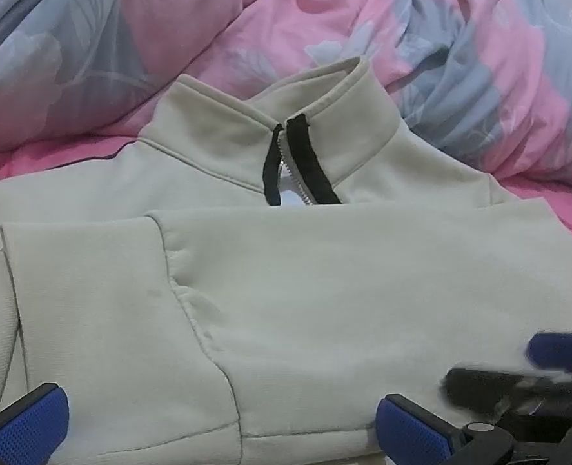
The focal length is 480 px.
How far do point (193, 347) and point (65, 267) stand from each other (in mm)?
57

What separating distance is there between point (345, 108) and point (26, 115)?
0.211 metres

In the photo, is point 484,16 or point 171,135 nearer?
point 171,135

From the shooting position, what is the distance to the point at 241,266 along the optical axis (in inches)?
8.68

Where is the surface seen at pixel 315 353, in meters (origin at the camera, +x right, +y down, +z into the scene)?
(0.012, 0.046, 0.181)

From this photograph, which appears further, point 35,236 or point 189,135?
point 189,135

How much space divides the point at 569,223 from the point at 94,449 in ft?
1.634

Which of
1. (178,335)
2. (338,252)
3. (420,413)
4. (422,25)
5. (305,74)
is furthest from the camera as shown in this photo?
(422,25)

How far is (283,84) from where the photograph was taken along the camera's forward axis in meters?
0.356

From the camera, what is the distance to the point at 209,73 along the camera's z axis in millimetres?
363

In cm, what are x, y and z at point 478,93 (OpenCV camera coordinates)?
(17.7, -12.8, 40.5)

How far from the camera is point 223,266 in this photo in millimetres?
215

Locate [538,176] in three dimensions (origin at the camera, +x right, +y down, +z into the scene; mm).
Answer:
(314, -75, 539)

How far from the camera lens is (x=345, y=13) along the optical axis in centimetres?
40.3

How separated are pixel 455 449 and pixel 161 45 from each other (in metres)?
0.324

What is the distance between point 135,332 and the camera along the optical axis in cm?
15.5

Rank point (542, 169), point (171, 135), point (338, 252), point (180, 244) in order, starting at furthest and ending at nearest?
1. point (542, 169)
2. point (171, 135)
3. point (338, 252)
4. point (180, 244)

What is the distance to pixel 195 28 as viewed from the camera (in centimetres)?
34.1

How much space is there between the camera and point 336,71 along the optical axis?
34.8 cm

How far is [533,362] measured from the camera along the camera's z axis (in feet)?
0.683

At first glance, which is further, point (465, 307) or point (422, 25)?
point (422, 25)

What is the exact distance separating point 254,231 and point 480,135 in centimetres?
27.8
